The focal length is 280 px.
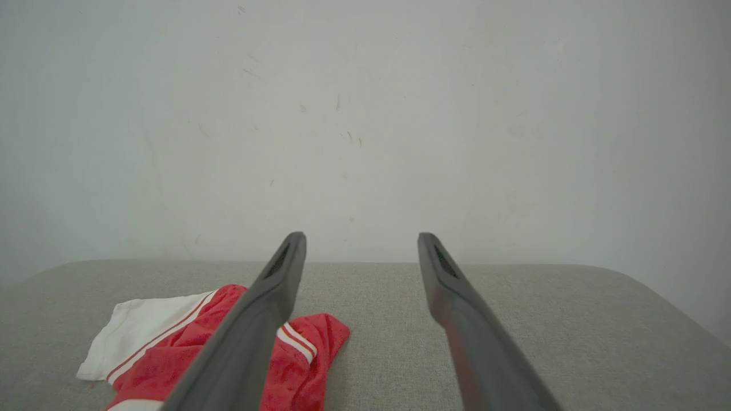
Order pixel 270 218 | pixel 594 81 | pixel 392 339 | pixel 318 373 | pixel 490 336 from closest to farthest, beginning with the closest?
pixel 490 336 < pixel 318 373 < pixel 392 339 < pixel 594 81 < pixel 270 218

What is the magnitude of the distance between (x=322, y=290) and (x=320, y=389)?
0.176 m

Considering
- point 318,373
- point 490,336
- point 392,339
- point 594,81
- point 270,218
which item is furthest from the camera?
point 270,218

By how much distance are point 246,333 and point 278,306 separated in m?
0.014

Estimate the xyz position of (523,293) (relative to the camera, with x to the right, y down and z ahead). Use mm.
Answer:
(216, 122, 380)

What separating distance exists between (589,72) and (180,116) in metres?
0.711

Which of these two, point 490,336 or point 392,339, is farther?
point 392,339

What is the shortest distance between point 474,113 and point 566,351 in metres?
0.360

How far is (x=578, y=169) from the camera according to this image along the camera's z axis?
0.489 meters

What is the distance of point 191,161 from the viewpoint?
55.8 centimetres

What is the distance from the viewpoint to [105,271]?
49.2 cm

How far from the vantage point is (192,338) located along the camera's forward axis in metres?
0.237

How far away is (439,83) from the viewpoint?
0.463 metres

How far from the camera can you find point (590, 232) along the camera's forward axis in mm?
525

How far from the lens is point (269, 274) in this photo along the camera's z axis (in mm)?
88

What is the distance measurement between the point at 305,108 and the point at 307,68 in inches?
2.55

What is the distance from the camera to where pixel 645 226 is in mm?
512

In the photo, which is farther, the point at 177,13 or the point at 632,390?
the point at 177,13

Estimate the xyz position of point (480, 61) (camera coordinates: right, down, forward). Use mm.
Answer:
(186, -227, 447)

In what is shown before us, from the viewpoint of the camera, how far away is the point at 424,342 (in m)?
0.299

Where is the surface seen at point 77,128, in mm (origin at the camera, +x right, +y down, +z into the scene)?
(-589, -155, 559)

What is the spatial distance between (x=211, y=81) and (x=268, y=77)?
0.107m

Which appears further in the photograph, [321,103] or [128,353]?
[321,103]
